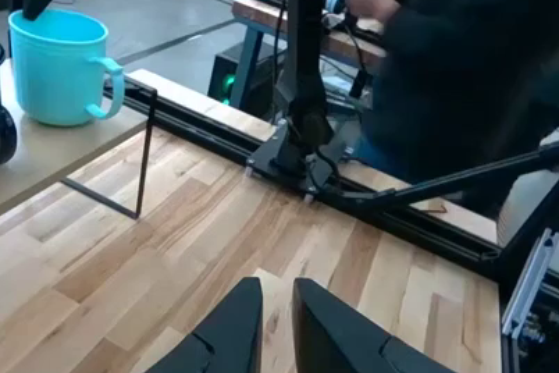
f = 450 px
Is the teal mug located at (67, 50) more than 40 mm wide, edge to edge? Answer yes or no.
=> Yes
